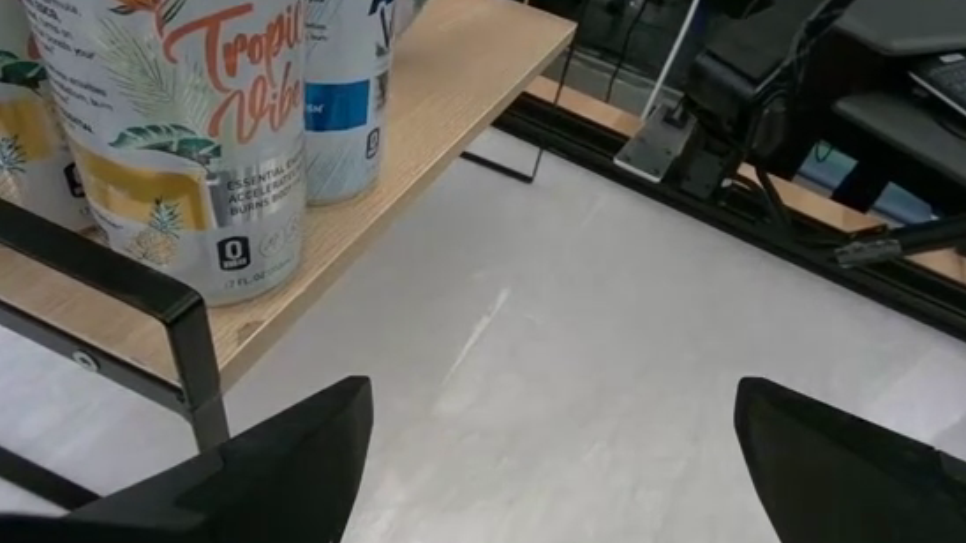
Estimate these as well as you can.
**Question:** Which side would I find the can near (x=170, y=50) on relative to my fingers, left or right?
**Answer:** Left.

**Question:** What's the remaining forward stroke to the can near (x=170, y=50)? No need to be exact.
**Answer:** ~0.03 meters.

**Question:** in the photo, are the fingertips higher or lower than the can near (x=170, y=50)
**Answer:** Lower.

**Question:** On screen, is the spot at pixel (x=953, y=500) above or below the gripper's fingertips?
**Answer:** Below.

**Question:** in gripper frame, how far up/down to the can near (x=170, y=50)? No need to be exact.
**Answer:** 0.06 meters up.

